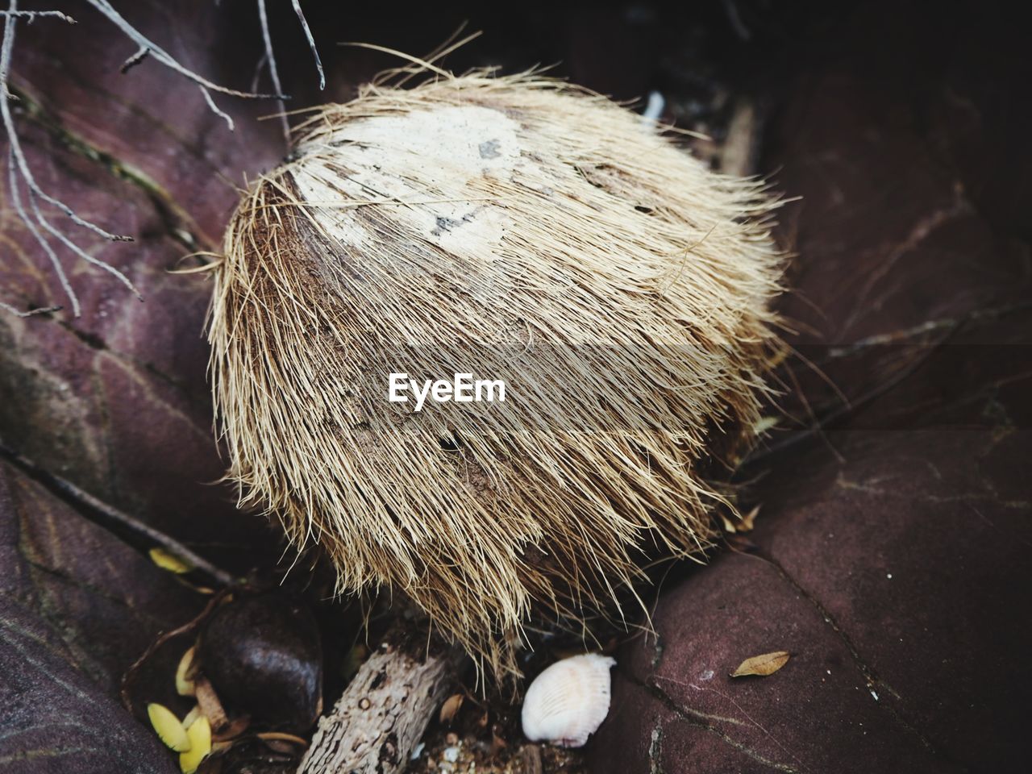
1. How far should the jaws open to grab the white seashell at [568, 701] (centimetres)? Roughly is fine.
My estimate is 3 centimetres.
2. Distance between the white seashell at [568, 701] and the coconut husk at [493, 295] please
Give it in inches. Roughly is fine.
It comes to 6 inches.
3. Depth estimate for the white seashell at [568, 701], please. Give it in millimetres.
Around 288 millimetres.
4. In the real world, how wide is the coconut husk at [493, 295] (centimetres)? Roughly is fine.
That'd be about 18 centimetres.
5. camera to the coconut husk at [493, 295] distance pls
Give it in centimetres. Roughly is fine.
25 centimetres or so.
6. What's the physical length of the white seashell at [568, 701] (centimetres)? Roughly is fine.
Roughly 4 centimetres.
